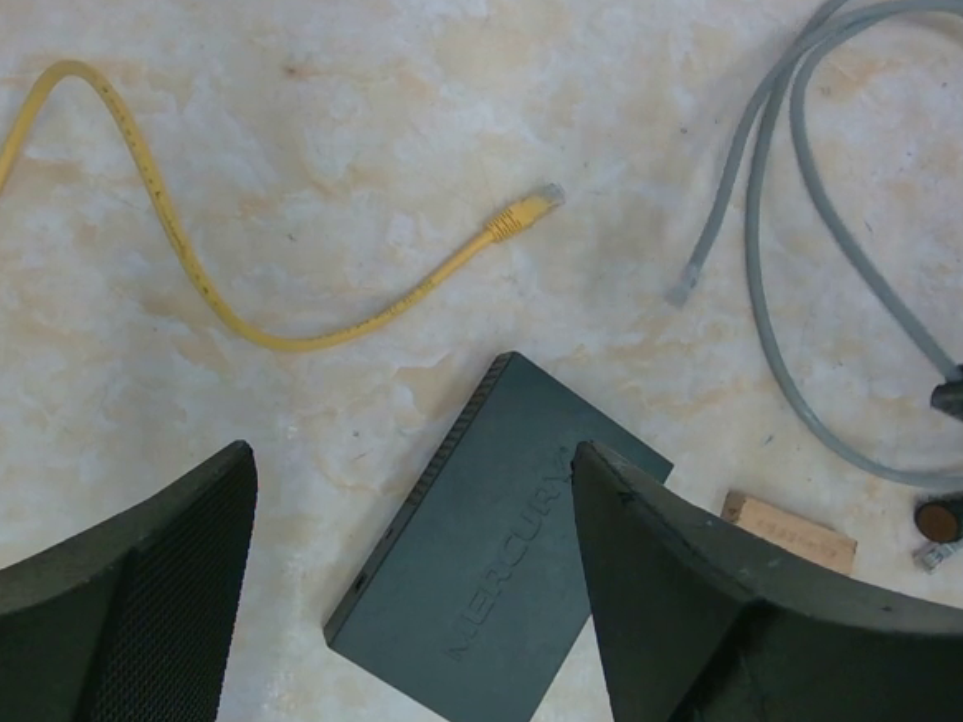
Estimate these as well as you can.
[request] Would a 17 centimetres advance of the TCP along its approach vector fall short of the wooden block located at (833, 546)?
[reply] Nope.
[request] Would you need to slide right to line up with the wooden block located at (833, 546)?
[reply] Yep.
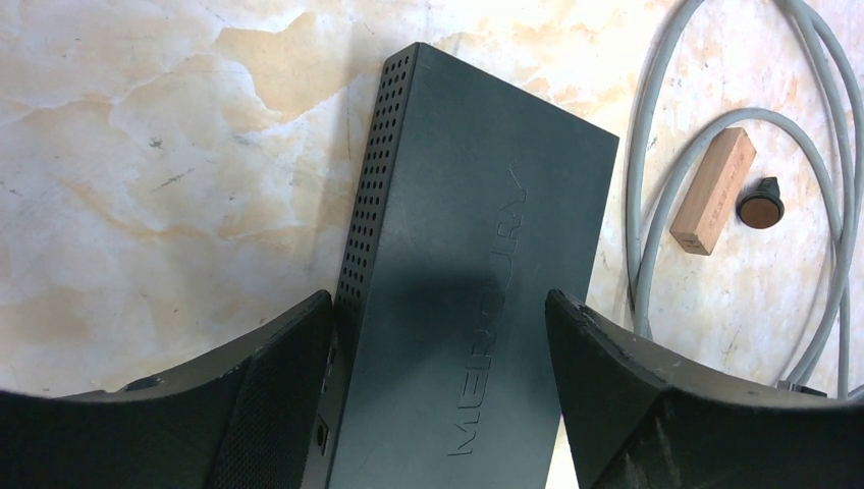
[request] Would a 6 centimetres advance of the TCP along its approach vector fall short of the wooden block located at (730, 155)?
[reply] Yep.
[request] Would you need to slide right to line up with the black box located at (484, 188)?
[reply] Yep.
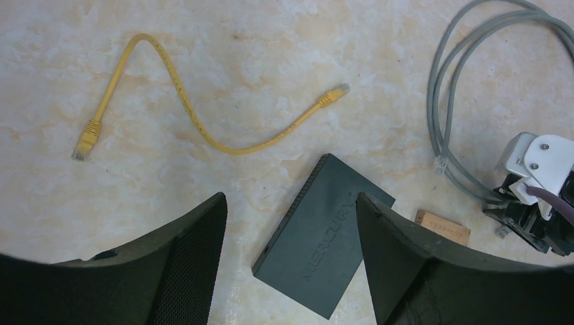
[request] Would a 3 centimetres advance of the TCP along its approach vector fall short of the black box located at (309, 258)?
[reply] Yep.
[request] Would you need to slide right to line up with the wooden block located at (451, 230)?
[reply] Yep.
